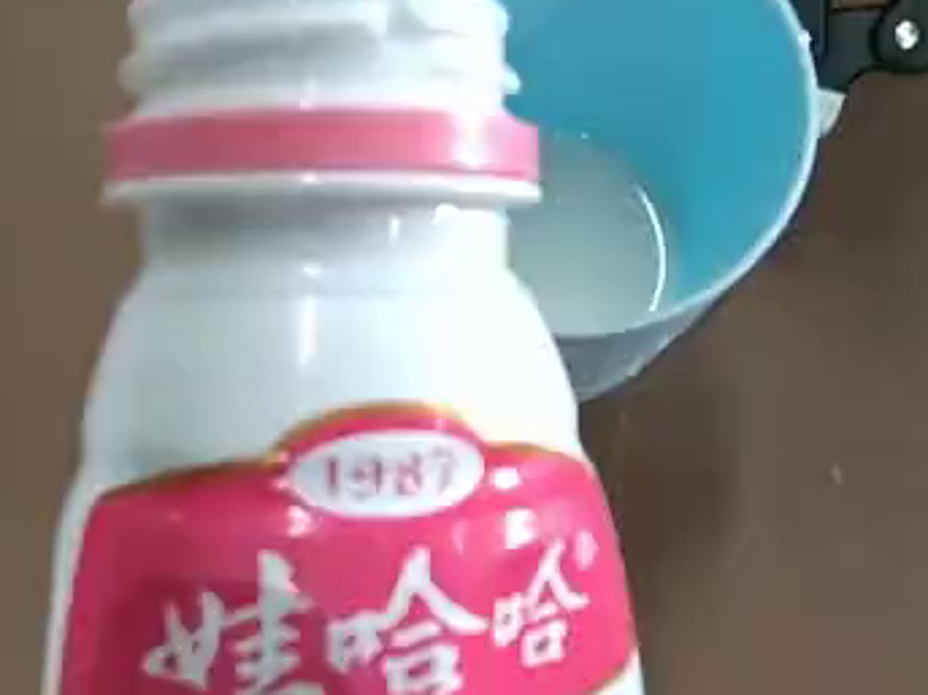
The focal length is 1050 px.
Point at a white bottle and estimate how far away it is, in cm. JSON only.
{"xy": [331, 601], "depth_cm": 7.3}
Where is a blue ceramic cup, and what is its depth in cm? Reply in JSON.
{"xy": [656, 77], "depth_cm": 19.9}
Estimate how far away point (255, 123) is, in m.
0.079
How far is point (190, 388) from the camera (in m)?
0.080
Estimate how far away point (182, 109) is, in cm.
8.2
